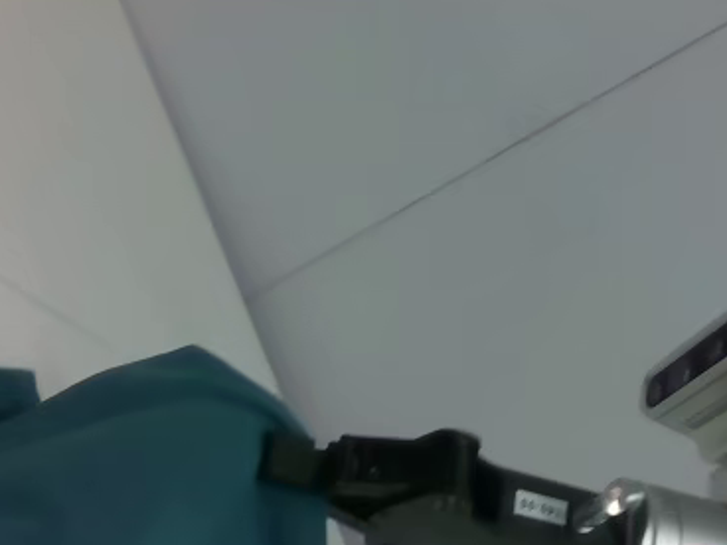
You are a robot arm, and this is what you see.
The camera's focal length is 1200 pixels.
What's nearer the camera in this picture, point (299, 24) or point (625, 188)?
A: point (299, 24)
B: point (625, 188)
B
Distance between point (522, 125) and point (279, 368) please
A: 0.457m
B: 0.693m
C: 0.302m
C
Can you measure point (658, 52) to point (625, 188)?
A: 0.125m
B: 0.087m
A
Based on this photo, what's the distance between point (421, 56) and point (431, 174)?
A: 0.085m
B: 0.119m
B
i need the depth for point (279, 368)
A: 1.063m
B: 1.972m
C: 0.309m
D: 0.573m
A
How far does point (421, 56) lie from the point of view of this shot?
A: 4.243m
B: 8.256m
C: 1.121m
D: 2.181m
C
